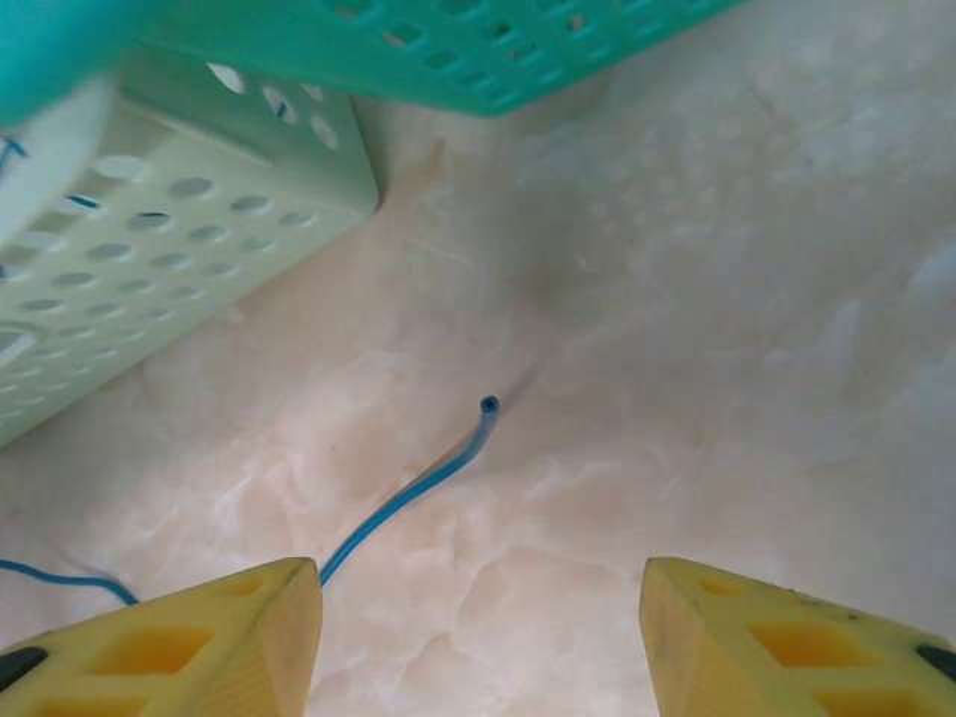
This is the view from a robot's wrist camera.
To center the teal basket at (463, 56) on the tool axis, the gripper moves 0.3 centimeters to the left and 7.7 centimeters up.
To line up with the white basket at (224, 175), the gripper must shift left.
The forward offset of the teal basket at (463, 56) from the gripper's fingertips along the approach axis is 4.7 centimeters.
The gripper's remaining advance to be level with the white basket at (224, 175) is 5.2 centimeters.
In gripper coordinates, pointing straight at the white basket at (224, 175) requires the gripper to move up.
